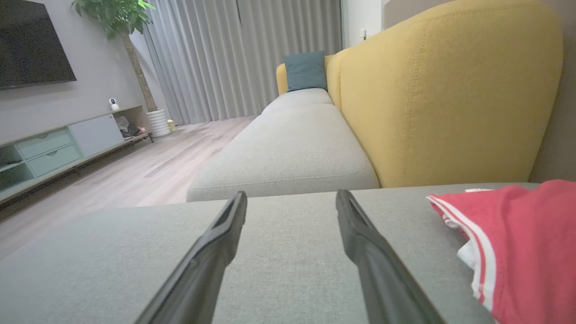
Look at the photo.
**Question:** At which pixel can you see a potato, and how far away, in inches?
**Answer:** This photo doesn't show any potato.

**Question:** distance from camera to the curtains @ (234, 59)?
**Answer:** Relative to the camera, the curtains @ (234, 59) sit at a depth of 134 inches.

**Question:** I want to know how far point (197, 153) is from the camera.
**Answer:** The distance from the camera to point (197, 153) is 86 inches.

**Question:** Where in the image do you see the backrest, and how far from the camera (in inches)?
**Answer:** (450, 89), 16 inches

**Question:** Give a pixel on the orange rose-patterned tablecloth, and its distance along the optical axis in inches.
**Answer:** The camera can't see the orange rose-patterned tablecloth from here.

**Question:** nearer the camera? point (460, 252) or point (155, 35)
**Answer:** Between point (460, 252) and point (155, 35), the one that comes first in depth is point (460, 252).

**Question:** Give the pixel coordinates of the pillow.
**Answer:** (306, 71)

